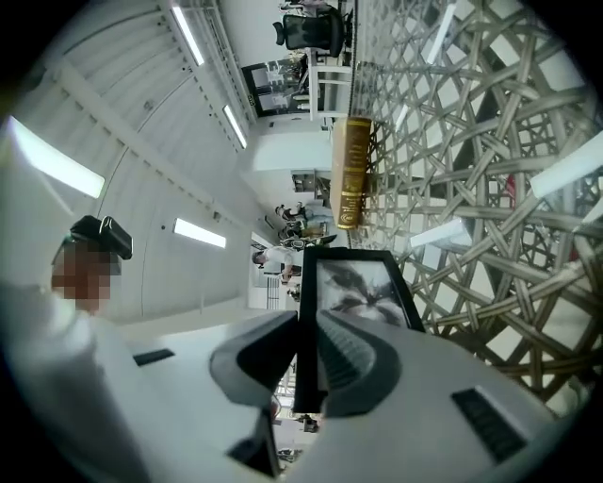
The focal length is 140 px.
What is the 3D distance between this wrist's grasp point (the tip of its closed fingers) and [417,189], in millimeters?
165

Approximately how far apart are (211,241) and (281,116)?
457.5cm

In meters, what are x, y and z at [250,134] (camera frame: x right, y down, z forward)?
(-1.787, -3.339, 3.703)

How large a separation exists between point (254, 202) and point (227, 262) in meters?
2.383

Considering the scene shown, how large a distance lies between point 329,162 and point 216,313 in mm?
4331

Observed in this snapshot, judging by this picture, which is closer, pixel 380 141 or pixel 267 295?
pixel 380 141

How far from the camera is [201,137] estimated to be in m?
1.992

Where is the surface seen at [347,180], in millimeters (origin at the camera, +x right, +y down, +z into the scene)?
(74, -109, 244)

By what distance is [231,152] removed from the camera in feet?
10.122

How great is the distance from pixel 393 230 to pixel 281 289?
9100 millimetres

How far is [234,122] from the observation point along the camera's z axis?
7.523 ft

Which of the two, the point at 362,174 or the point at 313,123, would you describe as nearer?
the point at 362,174

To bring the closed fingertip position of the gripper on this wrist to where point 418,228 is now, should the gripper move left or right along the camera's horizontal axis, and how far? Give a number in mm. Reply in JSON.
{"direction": "right", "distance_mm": 124}

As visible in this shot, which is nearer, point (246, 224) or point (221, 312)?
point (221, 312)

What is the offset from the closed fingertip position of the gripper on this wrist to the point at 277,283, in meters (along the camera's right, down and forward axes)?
(-1.842, 2.677, 8.547)

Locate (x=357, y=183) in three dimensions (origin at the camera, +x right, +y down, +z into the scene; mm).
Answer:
(94, -105, 245)

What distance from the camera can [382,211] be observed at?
0.210m

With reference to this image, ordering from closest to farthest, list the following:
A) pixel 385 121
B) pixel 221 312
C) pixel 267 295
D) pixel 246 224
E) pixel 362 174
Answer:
pixel 385 121 < pixel 362 174 < pixel 221 312 < pixel 246 224 < pixel 267 295

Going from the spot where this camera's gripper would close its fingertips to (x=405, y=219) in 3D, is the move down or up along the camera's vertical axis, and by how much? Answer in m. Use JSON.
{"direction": "up", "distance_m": 0.078}

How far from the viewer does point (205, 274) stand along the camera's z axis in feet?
7.897

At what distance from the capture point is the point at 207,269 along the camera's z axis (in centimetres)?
247.8

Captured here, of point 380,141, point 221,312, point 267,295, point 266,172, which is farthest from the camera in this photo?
point 267,295

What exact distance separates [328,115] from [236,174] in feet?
10.204

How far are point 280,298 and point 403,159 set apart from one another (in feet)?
30.499

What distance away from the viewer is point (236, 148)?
3.294 meters

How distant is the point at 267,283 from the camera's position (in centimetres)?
867.6

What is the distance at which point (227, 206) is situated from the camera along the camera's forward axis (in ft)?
10.318
